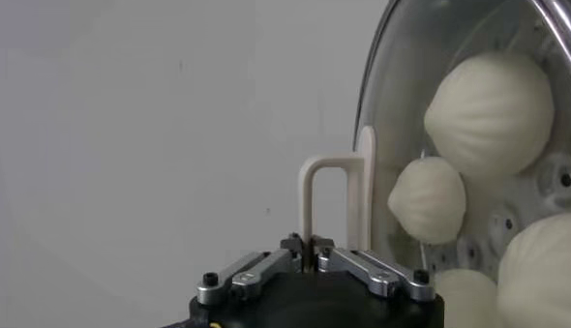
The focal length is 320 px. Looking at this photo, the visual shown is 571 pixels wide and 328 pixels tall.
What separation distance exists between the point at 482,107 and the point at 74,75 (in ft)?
1.799

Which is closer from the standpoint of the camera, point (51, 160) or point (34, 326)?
point (51, 160)

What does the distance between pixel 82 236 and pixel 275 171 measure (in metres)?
0.341

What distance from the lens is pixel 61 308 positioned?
0.549 m

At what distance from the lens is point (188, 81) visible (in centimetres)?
48.6

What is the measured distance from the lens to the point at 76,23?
0.479 metres

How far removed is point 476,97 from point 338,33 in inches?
13.64

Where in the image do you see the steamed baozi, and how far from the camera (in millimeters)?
[489, 112], 167 millimeters

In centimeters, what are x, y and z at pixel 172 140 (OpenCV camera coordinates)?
(-17.7, -3.6, 50.0)

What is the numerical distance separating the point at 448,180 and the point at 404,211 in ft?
0.142

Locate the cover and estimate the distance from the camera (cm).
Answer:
(465, 103), 17.5 cm

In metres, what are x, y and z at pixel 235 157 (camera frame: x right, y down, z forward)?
(-0.079, -0.011, 0.506)

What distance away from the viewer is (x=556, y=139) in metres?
0.168

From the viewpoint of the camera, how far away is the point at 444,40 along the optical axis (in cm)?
23.8

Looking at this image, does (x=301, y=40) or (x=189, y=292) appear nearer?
(x=301, y=40)

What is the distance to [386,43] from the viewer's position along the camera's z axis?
251 millimetres

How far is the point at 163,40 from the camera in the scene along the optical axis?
0.476 metres

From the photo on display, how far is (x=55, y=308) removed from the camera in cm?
54.8

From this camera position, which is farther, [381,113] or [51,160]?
[51,160]
